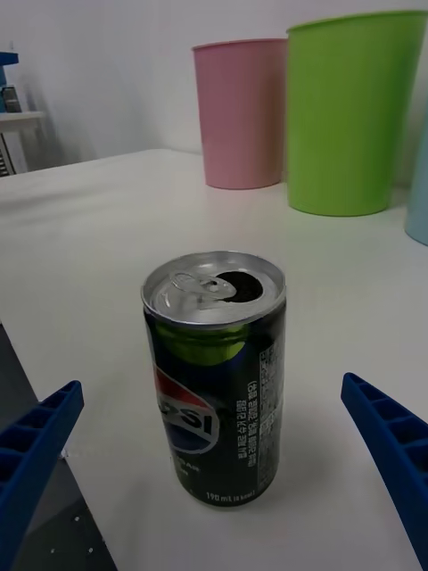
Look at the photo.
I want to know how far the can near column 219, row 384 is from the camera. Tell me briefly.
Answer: 117 millimetres, roughly.
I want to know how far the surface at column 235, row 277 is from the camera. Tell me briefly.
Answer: 133 millimetres, roughly.
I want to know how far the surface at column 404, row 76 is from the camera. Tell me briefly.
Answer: 400 millimetres, roughly.
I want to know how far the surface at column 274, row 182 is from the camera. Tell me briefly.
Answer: 642 millimetres, roughly.
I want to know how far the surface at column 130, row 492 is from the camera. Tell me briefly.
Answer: 165 millimetres, roughly.
